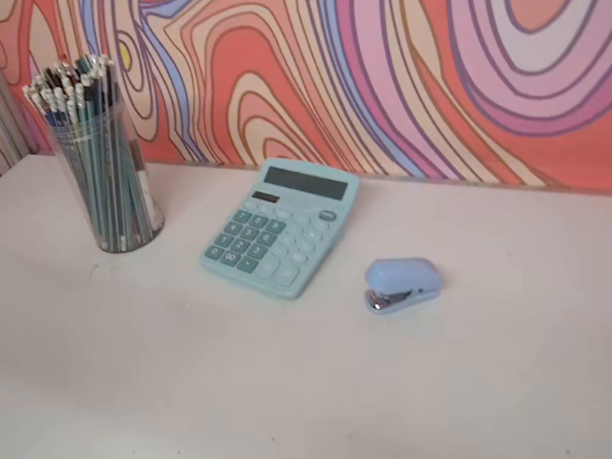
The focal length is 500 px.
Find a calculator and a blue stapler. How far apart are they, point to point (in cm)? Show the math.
Calculator: at (273, 241), depth ~ 49.5 cm
Blue stapler: at (406, 281), depth ~ 41.9 cm
Difference in the image plane ~ 11.2 cm
Depth difference = 49.5 - 41.9 = 7.6 cm
Straight-line distance = sqrt(difference in the image plane**2 + depth difference**2) = sqrt(11.2**2 + 7.6**2) = 13.5 cm
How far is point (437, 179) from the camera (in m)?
0.579
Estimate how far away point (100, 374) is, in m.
0.445
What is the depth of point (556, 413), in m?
0.332
